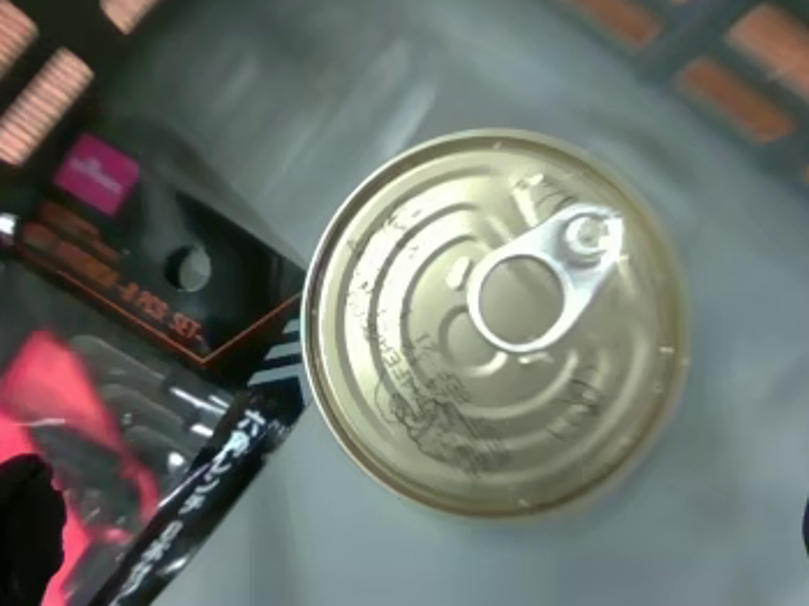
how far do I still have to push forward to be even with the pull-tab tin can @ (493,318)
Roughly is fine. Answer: I'd say 8 centimetres.
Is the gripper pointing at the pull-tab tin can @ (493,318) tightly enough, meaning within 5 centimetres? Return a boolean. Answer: True
